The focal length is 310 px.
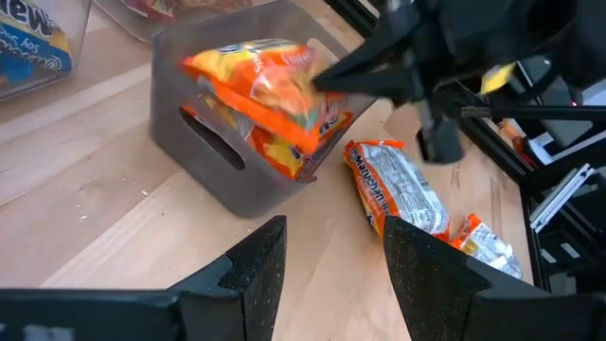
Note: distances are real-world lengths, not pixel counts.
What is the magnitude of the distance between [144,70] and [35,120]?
9.8 cm

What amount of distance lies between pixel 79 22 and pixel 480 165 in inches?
24.20

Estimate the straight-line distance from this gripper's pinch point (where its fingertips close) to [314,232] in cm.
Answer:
18.2

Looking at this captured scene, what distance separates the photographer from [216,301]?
1.86 inches

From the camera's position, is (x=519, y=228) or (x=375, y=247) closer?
(x=375, y=247)

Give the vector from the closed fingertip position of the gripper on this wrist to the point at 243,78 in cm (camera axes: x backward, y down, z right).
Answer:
(-8.5, -8.0, -4.9)

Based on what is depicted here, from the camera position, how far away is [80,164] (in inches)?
8.22

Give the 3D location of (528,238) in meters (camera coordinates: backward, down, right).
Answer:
(-0.534, 0.114, 0.393)

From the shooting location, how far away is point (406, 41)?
0.234 meters

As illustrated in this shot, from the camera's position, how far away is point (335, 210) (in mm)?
317

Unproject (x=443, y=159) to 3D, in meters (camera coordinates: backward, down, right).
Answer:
(-0.236, -0.011, 0.106)

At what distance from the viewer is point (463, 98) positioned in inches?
24.04

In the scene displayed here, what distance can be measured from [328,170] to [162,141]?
0.174m

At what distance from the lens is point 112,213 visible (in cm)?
20.4

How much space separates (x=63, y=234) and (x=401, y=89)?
0.249 metres

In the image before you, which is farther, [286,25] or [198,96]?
[286,25]

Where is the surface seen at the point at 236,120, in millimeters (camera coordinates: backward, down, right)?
(-204, -35, -46)

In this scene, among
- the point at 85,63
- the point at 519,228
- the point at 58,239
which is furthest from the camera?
the point at 519,228

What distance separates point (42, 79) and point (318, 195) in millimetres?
239

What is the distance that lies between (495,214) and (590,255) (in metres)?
0.333

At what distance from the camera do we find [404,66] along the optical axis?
9.37 inches

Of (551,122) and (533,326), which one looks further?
(551,122)

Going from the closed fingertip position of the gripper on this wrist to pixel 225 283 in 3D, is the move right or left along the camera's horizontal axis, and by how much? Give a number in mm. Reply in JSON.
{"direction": "left", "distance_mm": 26}

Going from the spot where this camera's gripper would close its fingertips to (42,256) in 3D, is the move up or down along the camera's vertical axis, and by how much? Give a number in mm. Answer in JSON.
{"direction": "down", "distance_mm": 28}

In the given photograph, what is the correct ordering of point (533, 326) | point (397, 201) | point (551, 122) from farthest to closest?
point (551, 122)
point (397, 201)
point (533, 326)

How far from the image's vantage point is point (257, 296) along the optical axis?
6.8cm

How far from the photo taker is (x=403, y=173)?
0.346 m
